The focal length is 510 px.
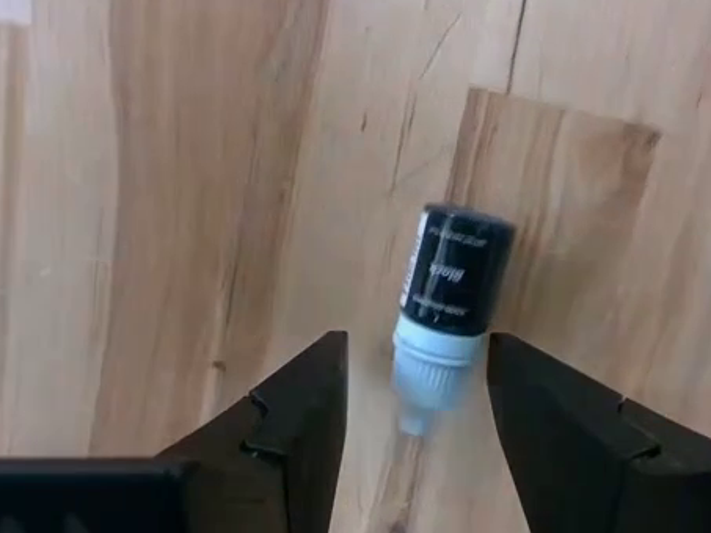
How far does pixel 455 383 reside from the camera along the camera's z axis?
0.319ft

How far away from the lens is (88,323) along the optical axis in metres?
0.111

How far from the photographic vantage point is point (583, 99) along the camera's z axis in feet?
0.343

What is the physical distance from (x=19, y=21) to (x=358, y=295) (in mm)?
86

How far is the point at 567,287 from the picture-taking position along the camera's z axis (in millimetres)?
111

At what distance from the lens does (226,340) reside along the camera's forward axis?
0.367 ft

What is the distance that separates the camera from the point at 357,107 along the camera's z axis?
0.105 metres

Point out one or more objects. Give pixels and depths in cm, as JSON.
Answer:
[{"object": "small dark bottle", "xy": [448, 290], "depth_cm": 9.4}]

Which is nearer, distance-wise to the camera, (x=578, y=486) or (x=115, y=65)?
(x=578, y=486)

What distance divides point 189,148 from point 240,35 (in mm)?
25

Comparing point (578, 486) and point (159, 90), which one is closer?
point (578, 486)

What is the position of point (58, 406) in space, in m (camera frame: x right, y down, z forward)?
(-0.065, 0.031, 0.113)

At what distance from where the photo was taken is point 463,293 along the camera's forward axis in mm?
94

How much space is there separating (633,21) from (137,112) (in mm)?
103

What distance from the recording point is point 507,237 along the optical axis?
9.6 centimetres

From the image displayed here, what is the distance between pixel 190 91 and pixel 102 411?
0.235 ft

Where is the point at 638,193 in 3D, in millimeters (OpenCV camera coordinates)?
(62, -16, 108)
